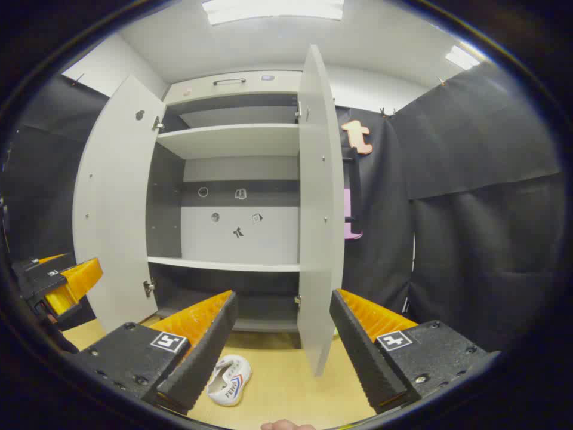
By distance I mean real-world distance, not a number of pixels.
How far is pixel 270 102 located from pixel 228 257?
2.281ft

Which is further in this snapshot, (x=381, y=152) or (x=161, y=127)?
(x=381, y=152)

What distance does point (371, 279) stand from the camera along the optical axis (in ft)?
3.07

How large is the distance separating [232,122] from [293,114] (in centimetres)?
26.4

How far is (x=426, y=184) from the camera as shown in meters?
0.83

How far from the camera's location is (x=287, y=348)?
0.46 meters

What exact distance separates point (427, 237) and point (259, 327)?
0.94 meters

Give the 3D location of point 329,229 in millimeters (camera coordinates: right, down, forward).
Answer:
(54, 20, 231)

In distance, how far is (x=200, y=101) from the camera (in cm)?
51.6

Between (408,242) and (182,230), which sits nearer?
(182,230)

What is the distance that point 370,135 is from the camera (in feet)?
3.44

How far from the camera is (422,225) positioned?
860 mm

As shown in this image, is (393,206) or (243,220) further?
(393,206)

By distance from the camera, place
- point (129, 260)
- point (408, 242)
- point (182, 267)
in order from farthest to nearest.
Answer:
1. point (408, 242)
2. point (182, 267)
3. point (129, 260)

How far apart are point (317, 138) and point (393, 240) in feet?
2.98

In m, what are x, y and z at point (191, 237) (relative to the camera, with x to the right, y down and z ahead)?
(-0.392, 0.104, 0.719)

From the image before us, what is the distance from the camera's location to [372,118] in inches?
42.33

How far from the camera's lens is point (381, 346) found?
0.200 ft

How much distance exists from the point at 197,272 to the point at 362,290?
2.801 feet

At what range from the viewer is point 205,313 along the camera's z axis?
0.10 m

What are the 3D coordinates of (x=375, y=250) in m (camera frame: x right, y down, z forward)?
(0.490, 0.218, 0.956)

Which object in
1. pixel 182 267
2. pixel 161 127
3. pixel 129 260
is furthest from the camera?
pixel 182 267

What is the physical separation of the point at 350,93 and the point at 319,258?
1527mm
